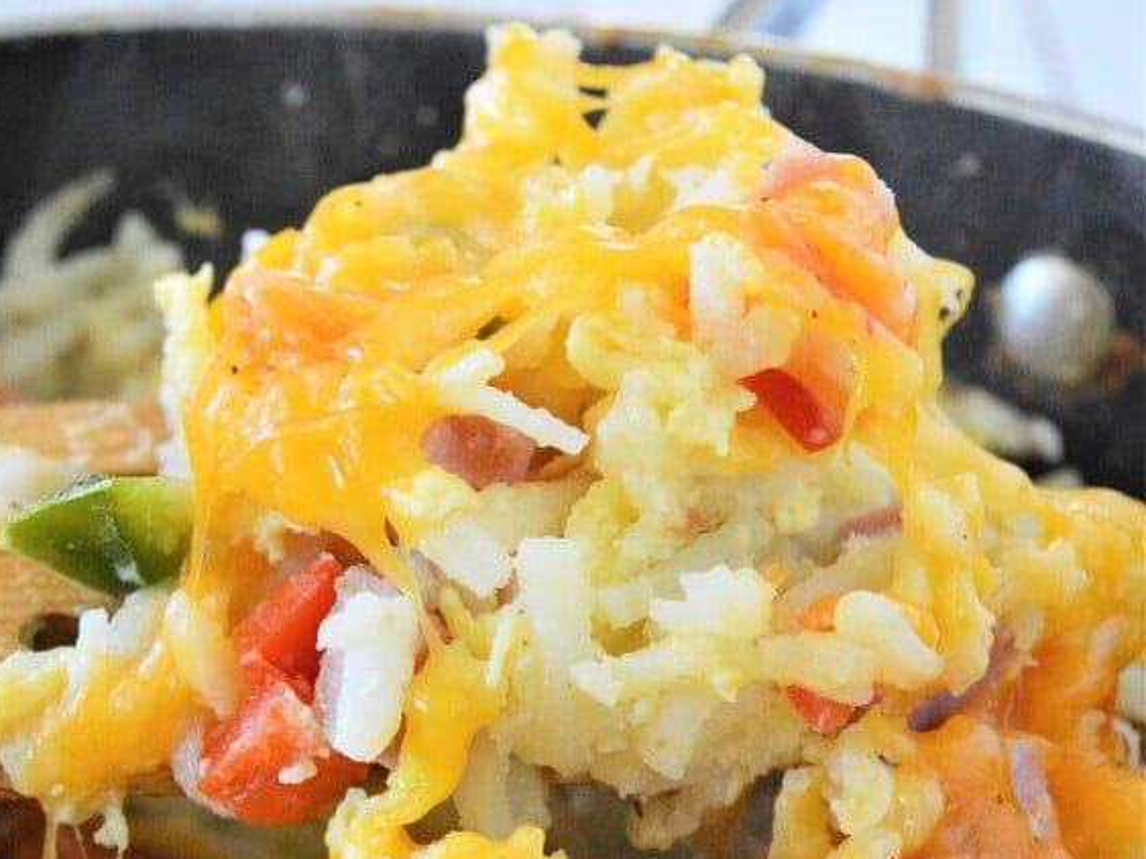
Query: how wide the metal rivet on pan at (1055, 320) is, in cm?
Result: 1.3 cm
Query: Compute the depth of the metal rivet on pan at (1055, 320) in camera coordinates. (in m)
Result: 0.261 m
